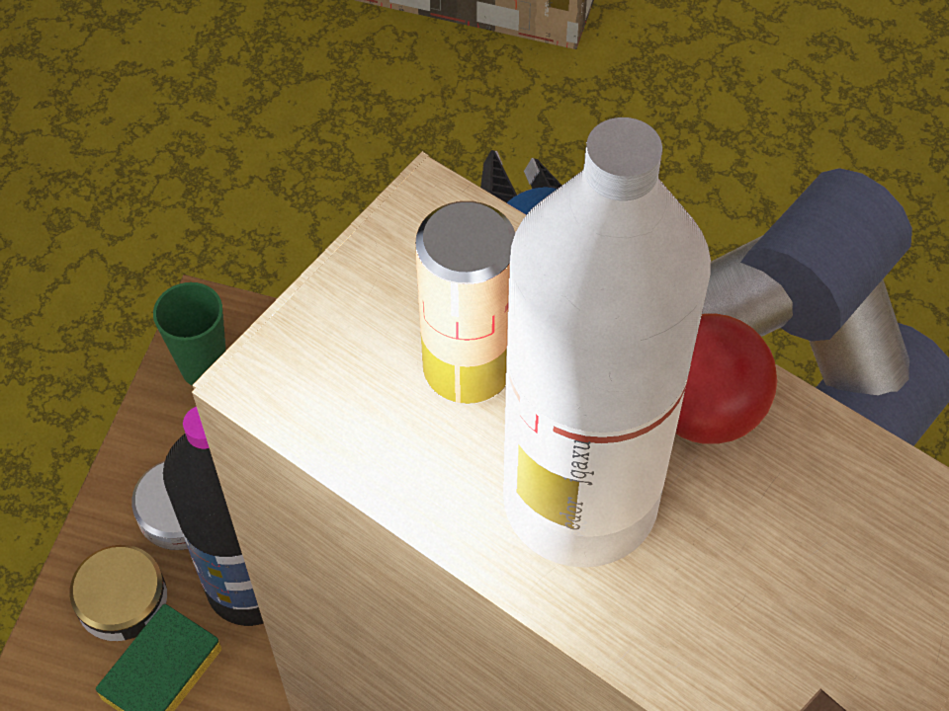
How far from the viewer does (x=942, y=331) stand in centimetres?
271.6

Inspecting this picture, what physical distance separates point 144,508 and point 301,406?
0.61 meters

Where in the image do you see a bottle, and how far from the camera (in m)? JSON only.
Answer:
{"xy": [599, 351], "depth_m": 0.674}

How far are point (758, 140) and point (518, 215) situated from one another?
6.670 feet

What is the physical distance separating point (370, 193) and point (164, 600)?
59.54 inches

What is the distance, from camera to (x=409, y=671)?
3.495ft

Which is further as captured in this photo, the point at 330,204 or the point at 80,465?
the point at 330,204

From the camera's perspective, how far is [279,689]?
142.9 cm

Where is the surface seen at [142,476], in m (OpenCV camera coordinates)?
(-0.317, 0.116, 1.506)

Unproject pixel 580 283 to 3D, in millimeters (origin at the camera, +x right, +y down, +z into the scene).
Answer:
(44, -30, 658)

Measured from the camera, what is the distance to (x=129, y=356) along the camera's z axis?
269.4 cm

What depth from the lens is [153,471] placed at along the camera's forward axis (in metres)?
1.51

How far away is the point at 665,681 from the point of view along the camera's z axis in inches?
32.78

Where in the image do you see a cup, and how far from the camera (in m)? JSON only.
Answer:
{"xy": [191, 319], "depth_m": 1.574}

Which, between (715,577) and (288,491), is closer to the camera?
(715,577)

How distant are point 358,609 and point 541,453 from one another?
30.8 cm

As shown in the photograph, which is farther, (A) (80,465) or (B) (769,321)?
(A) (80,465)

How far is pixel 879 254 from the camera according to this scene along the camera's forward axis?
123.5 cm

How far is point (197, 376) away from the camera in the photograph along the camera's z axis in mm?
1572
